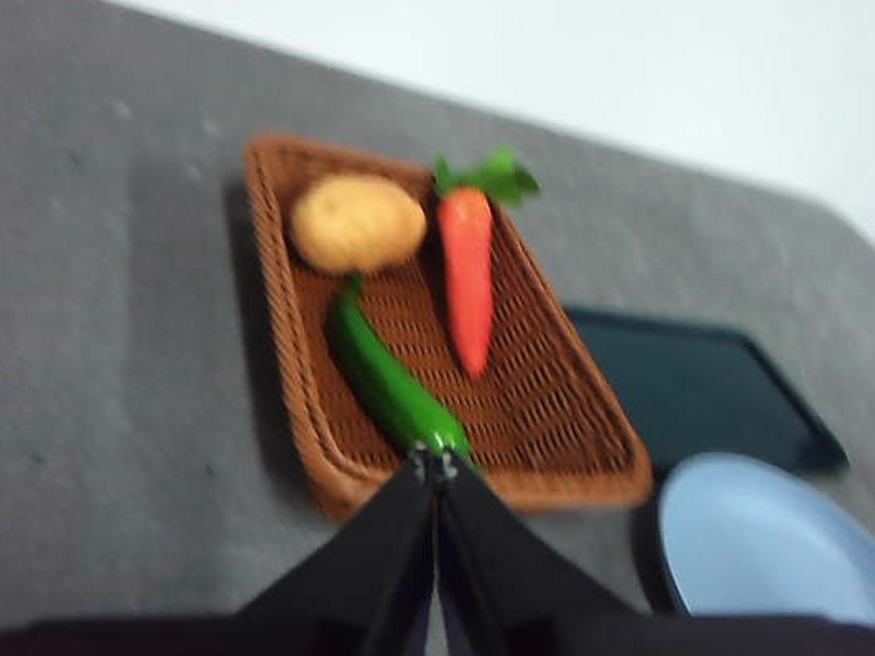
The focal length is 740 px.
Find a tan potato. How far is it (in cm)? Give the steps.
Pixel: (357, 221)
Endpoints: (354, 173), (360, 273)
Size in the image = sqrt((360 - 354)^2 + (273 - 173)^2) = 100 px
True size ≈ 6.4 cm
Distance from the camera = focal length * true size / size in the image = 740 * 6.4 / 100 = 47.4 cm
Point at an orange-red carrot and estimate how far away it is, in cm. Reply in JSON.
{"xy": [464, 275], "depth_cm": 48.6}
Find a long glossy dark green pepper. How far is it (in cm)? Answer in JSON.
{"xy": [384, 375], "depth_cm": 39.5}
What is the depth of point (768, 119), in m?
0.994
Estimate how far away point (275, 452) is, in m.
0.377
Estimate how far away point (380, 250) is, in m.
0.473
